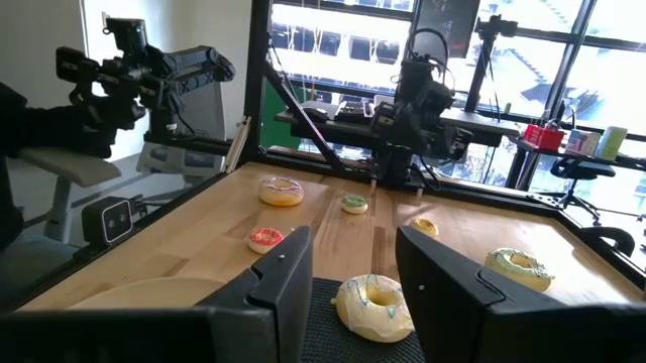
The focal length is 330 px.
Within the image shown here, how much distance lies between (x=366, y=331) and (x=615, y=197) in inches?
162.59

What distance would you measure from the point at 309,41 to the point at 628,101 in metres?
3.10

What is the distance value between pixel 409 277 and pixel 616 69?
403.5 cm

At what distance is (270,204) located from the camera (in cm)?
58.0

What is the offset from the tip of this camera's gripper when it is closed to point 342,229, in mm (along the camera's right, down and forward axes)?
(12, 56, 422)

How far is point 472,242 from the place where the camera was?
22.11 inches

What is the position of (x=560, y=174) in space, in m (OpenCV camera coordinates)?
(2.299, -0.084, 3.225)

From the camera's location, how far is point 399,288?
1.141 feet

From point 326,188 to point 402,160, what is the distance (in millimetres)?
192

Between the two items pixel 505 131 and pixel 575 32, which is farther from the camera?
pixel 575 32

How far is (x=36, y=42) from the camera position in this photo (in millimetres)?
1876

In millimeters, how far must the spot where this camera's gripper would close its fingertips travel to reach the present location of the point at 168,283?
264

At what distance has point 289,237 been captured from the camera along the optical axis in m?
0.10

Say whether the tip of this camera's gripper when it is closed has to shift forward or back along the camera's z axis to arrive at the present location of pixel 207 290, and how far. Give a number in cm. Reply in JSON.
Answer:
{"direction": "forward", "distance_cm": 19.8}

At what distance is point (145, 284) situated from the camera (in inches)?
11.79

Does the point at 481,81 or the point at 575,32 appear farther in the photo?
the point at 575,32

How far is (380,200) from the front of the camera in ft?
2.24

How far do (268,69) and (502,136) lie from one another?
839mm

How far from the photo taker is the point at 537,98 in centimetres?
323.4

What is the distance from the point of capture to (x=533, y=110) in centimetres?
326.8

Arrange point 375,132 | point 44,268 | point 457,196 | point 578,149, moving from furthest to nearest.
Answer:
1. point 578,149
2. point 457,196
3. point 375,132
4. point 44,268

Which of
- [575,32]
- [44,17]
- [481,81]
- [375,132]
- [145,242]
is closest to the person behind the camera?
[145,242]

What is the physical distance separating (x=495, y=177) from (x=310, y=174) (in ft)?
9.40

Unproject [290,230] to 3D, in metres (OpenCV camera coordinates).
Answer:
(-0.059, 0.072, 0.501)

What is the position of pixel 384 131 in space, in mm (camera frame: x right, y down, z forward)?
(96, -90, 572)

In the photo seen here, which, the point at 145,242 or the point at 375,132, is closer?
the point at 145,242

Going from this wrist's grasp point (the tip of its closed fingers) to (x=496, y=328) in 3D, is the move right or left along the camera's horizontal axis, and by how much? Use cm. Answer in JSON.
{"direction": "right", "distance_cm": 1.8}
